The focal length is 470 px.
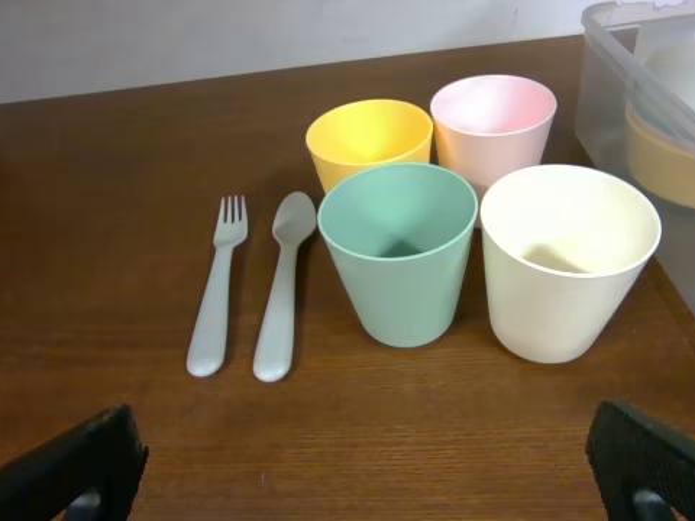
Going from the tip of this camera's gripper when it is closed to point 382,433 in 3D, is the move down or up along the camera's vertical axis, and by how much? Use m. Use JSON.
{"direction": "down", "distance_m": 0.054}

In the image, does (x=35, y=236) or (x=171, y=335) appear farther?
(x=35, y=236)

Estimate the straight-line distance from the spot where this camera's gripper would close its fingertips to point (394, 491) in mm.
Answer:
144

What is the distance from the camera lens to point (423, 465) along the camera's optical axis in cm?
22.3

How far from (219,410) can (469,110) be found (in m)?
0.248

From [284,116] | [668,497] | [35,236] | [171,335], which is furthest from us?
[284,116]

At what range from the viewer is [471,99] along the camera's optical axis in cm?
31.5

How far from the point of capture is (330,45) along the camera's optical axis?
57.1 centimetres

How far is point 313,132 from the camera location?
0.295 meters

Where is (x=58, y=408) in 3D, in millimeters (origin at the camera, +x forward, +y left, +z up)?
(281, 169, -87)

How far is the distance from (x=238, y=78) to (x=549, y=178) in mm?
466

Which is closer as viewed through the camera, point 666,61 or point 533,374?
point 533,374

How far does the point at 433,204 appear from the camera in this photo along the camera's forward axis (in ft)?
0.853

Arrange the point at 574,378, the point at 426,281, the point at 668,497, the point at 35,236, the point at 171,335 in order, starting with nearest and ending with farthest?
the point at 668,497, the point at 426,281, the point at 574,378, the point at 171,335, the point at 35,236

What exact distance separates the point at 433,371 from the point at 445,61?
16.09 inches

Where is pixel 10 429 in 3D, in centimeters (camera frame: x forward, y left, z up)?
(27.7, 19.3, -9.7)

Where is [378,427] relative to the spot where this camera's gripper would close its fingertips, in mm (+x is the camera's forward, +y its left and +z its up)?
(146, -12, -52)

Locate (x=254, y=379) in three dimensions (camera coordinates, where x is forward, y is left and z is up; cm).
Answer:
(27.3, 5.3, -6.9)

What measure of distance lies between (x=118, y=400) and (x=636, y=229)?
29.2cm

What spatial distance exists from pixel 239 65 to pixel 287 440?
0.497 metres

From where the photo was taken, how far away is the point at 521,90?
11.87 inches

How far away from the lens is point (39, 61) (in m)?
0.607

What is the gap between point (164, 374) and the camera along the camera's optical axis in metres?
0.286

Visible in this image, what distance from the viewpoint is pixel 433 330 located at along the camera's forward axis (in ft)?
0.857

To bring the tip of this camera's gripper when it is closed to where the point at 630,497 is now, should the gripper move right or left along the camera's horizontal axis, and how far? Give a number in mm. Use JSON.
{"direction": "right", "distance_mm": 46}

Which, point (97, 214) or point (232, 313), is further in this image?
point (97, 214)

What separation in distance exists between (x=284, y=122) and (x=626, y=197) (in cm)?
35.7
